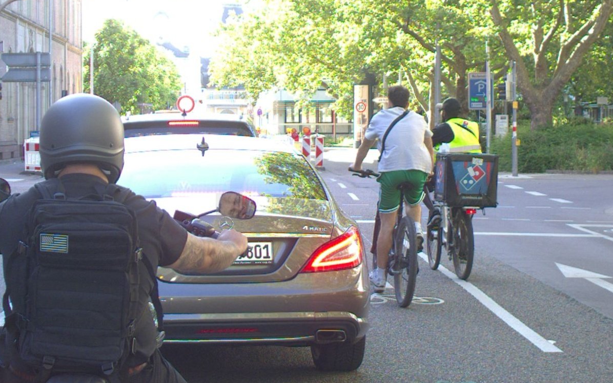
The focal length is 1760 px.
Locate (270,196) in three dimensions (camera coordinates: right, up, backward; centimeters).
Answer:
(-20, -3, -999)

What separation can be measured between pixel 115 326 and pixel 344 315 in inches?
188

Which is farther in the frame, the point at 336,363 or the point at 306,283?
the point at 336,363

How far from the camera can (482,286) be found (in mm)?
16618

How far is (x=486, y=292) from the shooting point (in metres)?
16.0

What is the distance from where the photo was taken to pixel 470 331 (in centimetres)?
1304

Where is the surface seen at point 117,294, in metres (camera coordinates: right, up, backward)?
(-0.53, -0.28, -4.89)

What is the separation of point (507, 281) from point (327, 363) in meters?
6.83

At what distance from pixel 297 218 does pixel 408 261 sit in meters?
5.05

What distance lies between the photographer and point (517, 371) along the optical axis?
11.0m

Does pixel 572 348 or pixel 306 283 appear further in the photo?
pixel 572 348

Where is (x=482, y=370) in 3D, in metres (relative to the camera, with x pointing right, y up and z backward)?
(1.08, -1.10, -10.91)

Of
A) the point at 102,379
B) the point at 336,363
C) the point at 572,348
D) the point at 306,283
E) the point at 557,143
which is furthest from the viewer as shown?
the point at 557,143

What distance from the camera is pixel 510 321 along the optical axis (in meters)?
13.7

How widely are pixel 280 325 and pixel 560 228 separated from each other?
688 inches

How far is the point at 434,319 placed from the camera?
13801 millimetres

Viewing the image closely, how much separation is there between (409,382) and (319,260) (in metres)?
1.30

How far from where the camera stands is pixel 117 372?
16.1ft

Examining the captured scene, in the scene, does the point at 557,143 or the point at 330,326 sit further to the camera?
the point at 557,143

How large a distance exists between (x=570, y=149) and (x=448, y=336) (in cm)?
4286

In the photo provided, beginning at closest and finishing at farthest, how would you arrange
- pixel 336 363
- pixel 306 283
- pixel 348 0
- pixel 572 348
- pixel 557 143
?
1. pixel 306 283
2. pixel 336 363
3. pixel 572 348
4. pixel 557 143
5. pixel 348 0

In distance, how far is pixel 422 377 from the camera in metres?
10.7

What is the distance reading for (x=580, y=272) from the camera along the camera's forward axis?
61.1 feet
